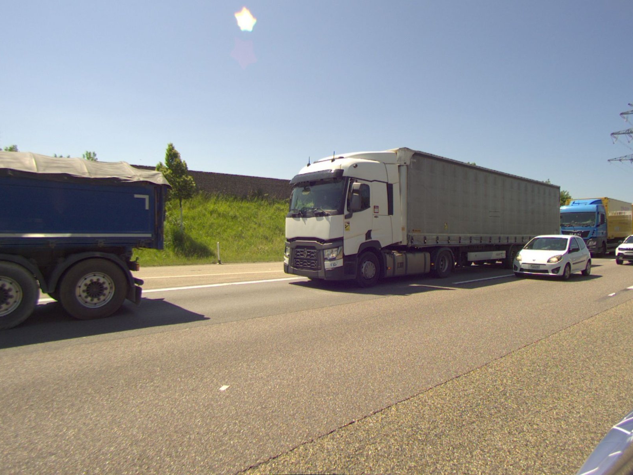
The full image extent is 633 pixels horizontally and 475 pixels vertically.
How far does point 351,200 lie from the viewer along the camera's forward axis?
1023cm

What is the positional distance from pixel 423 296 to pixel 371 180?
11.2 ft

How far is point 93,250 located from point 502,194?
14911 millimetres

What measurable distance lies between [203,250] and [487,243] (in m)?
15.2

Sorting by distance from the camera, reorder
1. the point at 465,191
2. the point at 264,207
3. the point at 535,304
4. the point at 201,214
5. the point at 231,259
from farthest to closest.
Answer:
1. the point at 264,207
2. the point at 201,214
3. the point at 231,259
4. the point at 465,191
5. the point at 535,304

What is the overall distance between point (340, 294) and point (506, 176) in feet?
35.0

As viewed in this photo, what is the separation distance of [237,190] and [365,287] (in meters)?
21.1

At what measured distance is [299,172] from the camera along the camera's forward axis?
463 inches

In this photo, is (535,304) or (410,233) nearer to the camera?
(535,304)

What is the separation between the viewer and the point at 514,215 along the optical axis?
55.5 ft

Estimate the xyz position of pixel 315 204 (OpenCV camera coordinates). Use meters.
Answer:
(-0.04, -0.89, 11.14)

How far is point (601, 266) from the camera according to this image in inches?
713

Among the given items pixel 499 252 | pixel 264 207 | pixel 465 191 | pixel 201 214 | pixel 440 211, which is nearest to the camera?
pixel 440 211

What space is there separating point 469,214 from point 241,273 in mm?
8507

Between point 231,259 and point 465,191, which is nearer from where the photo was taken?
point 465,191

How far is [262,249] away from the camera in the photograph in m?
24.7

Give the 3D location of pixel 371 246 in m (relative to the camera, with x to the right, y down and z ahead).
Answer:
(1.60, 0.26, 11.49)

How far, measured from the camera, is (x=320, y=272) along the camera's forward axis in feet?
34.4

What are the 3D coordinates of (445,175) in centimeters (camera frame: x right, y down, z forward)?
(435, -199, 1328)

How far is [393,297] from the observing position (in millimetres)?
9220

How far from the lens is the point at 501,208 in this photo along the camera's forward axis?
1614cm

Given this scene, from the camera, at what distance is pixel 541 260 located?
1314cm
